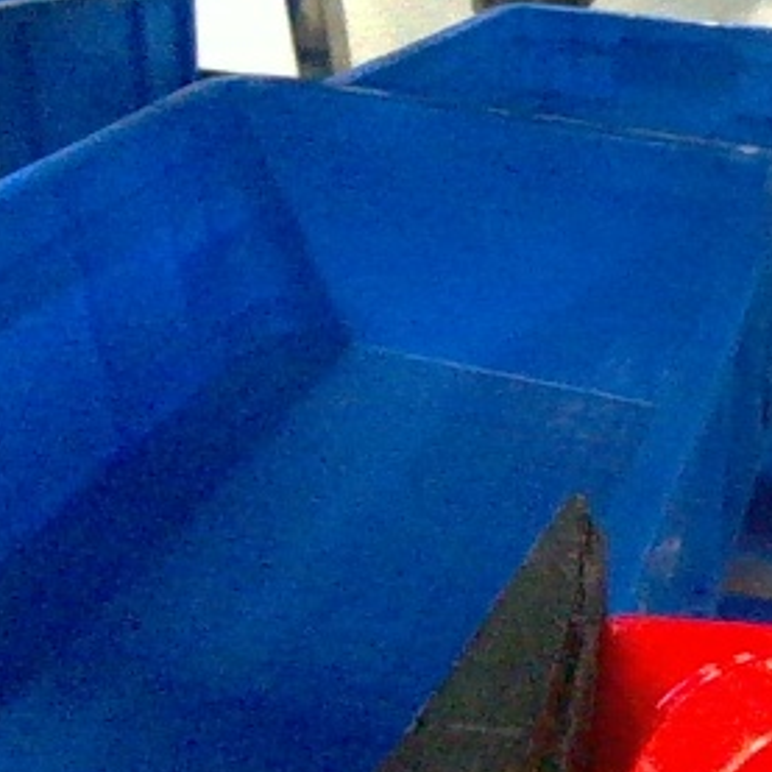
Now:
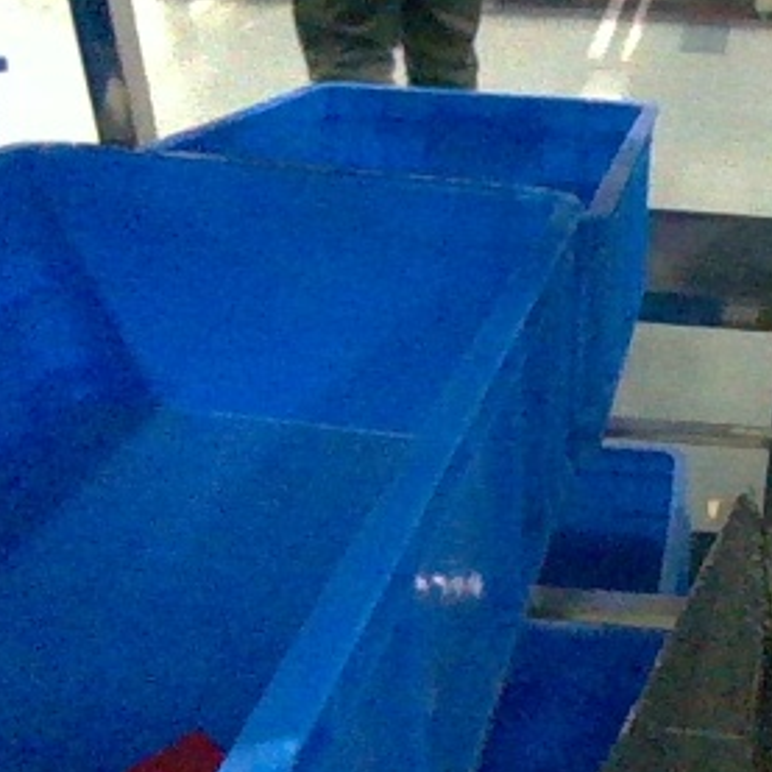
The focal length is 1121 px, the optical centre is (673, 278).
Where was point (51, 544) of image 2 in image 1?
[254, 483]
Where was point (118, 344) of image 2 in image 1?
[317, 278]
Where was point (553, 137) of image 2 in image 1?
[748, 71]
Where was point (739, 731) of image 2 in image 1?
on the gripper
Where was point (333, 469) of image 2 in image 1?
[524, 422]
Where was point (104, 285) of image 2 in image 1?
[306, 220]
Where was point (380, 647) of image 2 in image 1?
hidden
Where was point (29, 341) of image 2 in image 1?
[234, 273]
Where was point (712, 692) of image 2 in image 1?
on the gripper
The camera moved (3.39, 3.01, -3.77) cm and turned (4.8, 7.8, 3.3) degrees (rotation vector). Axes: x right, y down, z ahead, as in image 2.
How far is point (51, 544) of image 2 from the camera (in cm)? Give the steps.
In image 1: (254, 483)
Lens distortion: small
With the camera's turn undone = (254, 483) rotated by (-4.8, -7.8, -3.3) degrees = (75, 629)
Parallax in y = 629 - 544 = 85 px
Pixels from centre = 629 - 278 = 351 px
Depth = (focal length · move down - pixels from centre · move ahead) / parallax = (1121 · 3.01 - 351 · (-3.77)) / 85 = (3374.21 - (-1323.27)) / 85 = 4697.48 / 85 = 55.3 cm
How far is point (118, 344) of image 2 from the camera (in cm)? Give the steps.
In image 1: (317, 278)
Lens distortion: small
With the camera's turn undone = (317, 278) rotated by (-4.8, -7.8, -3.3) degrees = (142, 401)
Parallax in y = 401 - 344 = 57 px
Pixels from centre = 401 - 278 = 123 px
Depth = (focal length · move down - pixels from centre · move ahead) / parallax = (1121 · 3.01 - 123 · (-3.77)) / 57 = (3374.21 - (-463.71)) / 57 = 3837.92 / 57 = 67.3 cm
